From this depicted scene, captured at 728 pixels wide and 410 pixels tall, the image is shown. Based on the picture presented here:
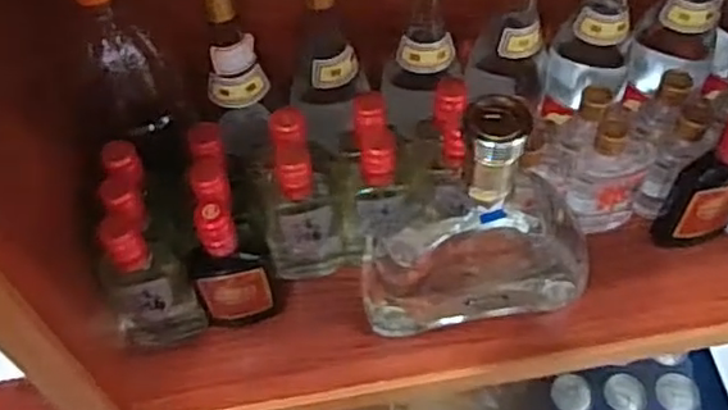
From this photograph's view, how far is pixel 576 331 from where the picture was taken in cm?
67.6

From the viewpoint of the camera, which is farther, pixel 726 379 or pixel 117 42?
pixel 726 379

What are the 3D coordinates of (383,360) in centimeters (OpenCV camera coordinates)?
(1.7, 13.5, 66.6)

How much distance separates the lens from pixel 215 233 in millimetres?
553

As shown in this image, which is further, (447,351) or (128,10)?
(447,351)

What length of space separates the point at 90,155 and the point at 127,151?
0.027 m

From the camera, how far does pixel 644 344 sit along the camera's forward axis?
0.678 meters

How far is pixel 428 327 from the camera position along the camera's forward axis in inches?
26.35

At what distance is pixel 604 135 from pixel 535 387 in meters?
0.546

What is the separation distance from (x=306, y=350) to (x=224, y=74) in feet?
0.817

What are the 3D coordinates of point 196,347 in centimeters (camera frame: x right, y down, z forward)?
(-14.4, 12.3, 65.8)

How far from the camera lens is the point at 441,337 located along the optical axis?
66.8 cm

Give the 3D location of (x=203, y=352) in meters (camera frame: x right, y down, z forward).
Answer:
(-0.138, 0.127, 0.658)

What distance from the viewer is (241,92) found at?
61.8cm

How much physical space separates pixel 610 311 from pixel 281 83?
1.145ft

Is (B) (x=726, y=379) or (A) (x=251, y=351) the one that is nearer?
(A) (x=251, y=351)

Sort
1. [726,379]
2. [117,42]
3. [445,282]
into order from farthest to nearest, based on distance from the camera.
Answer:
1. [726,379]
2. [445,282]
3. [117,42]

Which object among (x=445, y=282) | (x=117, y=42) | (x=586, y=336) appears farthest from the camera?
(x=586, y=336)

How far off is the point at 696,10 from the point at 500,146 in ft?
0.857

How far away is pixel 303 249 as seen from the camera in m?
0.662

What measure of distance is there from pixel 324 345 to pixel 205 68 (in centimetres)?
26.0

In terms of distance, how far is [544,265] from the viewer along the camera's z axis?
0.613 metres

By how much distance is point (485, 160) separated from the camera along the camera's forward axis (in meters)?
0.506
